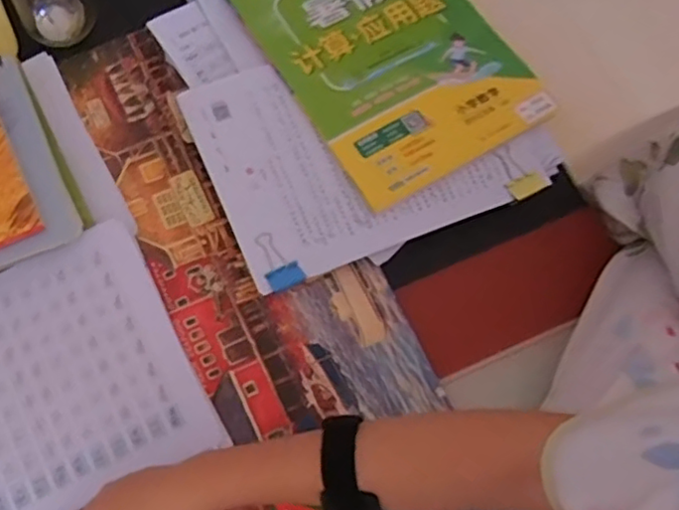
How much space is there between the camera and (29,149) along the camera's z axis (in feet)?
1.639

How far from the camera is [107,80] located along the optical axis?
1.939 ft

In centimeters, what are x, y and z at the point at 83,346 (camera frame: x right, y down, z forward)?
(-21.7, 7.7, 49.5)

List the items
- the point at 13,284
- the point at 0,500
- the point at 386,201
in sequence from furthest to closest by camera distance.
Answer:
the point at 386,201, the point at 13,284, the point at 0,500

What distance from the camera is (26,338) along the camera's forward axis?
19.14 inches

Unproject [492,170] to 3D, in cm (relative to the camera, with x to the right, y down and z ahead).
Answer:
(13.5, -7.6, 62.0)

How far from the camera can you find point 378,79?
2.011 feet

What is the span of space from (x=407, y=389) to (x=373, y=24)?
0.348 metres

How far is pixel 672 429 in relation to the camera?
307mm

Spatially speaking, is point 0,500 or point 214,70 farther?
point 214,70

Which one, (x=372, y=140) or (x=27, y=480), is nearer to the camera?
(x=27, y=480)

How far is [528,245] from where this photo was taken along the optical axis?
0.637 meters

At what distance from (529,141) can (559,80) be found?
0.745m

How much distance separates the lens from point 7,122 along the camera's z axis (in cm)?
49.9

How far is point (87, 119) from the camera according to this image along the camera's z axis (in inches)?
22.61

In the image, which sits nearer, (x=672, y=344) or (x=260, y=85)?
(x=672, y=344)

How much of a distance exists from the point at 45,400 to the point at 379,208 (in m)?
0.334

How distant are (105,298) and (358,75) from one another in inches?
12.35

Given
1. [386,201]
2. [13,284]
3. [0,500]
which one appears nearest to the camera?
[0,500]

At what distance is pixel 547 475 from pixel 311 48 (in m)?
0.435

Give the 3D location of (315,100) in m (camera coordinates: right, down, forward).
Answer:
(-0.027, -0.143, 0.599)

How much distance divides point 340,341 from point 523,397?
186 millimetres

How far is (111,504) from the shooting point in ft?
1.337
